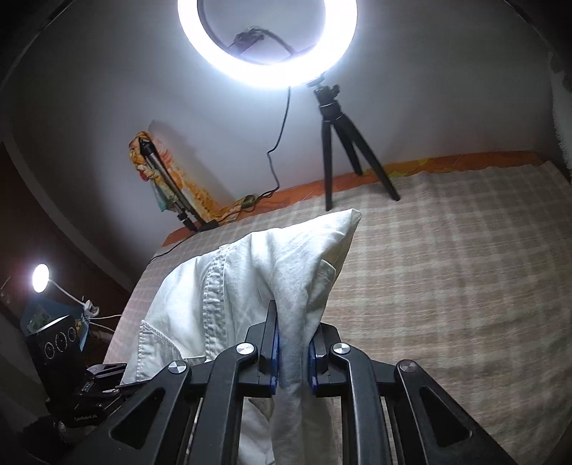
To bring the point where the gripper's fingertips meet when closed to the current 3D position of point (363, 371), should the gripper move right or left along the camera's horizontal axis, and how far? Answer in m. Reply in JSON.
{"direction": "right", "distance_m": 0.026}

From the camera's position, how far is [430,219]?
0.26 m

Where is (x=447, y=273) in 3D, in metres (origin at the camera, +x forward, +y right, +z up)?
(0.199, 0.184, -0.033)

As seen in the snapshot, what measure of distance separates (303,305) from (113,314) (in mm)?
1995

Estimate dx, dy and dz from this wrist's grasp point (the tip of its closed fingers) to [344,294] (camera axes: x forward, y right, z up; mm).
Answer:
(135, 73, -27)

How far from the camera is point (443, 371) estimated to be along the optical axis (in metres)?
0.14

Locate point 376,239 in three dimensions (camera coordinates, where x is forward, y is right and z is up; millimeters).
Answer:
(296, 129, 6)

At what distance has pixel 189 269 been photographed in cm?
16.4

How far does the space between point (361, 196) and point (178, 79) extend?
49.6cm

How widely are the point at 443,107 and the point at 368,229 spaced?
13.58 inches

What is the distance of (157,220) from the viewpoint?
0.76m

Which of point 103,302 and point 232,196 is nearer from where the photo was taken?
point 232,196

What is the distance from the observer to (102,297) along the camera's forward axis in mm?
1308

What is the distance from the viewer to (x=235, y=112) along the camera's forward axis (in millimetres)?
426

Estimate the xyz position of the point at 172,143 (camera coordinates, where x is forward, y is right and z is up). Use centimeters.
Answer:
(50.5, -31.2, 27.6)

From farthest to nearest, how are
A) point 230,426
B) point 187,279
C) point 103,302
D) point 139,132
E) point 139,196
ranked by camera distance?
point 103,302
point 139,196
point 139,132
point 187,279
point 230,426

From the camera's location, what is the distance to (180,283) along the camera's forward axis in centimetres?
15.6

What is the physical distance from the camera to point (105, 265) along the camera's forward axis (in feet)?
4.38

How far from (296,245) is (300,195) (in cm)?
39.4

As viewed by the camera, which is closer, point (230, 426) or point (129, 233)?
point (230, 426)

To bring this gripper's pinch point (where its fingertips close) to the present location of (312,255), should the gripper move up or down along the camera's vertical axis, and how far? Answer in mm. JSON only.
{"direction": "up", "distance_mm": 30}

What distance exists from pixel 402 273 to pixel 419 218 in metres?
0.09

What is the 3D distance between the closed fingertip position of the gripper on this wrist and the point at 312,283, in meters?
0.03

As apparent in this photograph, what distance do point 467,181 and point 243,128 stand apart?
0.47 metres

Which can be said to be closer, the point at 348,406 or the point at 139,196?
the point at 348,406

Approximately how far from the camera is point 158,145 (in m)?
0.48

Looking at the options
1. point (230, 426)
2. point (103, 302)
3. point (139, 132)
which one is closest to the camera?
point (230, 426)
